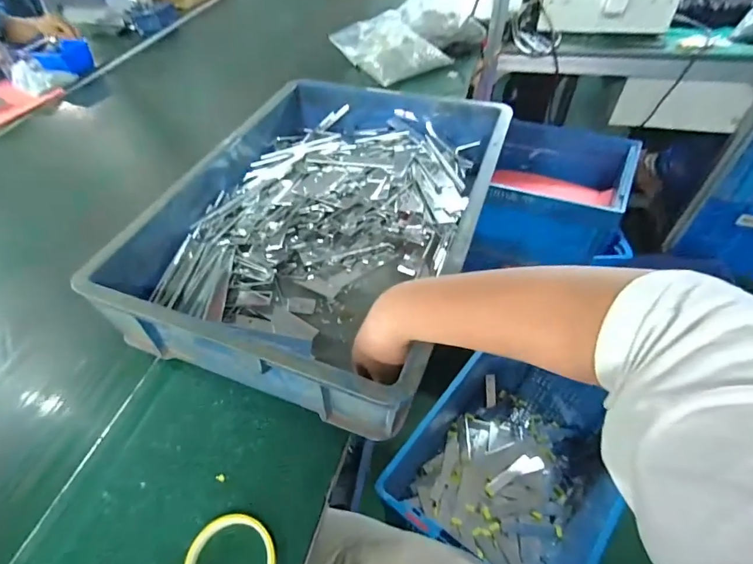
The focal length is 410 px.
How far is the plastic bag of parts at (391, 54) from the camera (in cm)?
113.1
